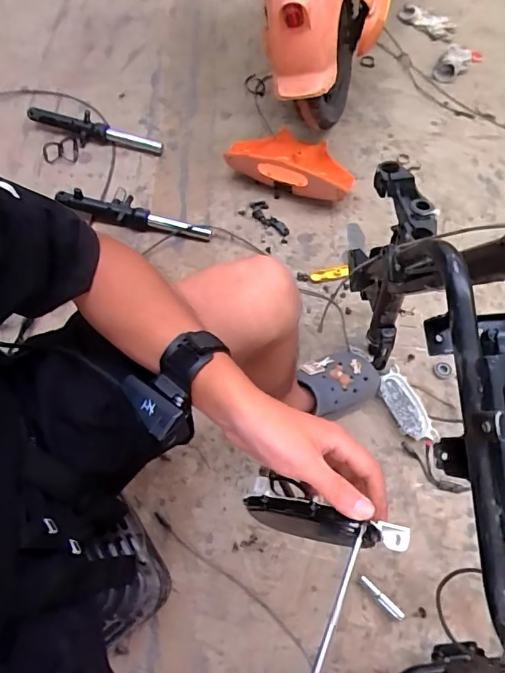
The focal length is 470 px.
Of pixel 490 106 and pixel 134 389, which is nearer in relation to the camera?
pixel 134 389

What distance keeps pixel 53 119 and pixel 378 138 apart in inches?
30.73

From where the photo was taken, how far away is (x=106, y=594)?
544mm

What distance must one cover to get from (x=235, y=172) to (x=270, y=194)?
0.10m

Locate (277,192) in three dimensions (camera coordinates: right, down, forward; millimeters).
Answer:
(57, -335, 1086)

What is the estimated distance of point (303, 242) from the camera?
1.03 meters

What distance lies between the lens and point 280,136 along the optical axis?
3.571 ft

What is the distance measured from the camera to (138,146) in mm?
1101

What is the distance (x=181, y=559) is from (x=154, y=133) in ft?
3.16

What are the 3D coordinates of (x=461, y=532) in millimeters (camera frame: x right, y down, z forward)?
(348, 327, 779)

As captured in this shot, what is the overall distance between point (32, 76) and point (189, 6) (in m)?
0.49

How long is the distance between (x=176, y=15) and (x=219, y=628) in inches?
60.13

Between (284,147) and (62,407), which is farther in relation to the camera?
(284,147)

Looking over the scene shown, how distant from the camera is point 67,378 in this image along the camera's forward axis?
0.46 meters

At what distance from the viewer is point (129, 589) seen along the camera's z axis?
0.59m

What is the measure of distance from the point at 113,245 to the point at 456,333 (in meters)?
0.30

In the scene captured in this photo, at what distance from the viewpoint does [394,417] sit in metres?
0.85

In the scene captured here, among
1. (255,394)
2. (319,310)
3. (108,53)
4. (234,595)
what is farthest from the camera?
(108,53)

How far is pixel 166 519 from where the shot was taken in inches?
31.00

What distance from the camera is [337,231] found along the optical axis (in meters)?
1.04

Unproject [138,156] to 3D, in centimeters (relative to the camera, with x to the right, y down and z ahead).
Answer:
(-27.3, -42.8, 111.3)

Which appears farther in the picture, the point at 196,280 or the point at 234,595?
the point at 234,595

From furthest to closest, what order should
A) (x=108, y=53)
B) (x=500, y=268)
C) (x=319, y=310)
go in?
(x=108, y=53) → (x=319, y=310) → (x=500, y=268)
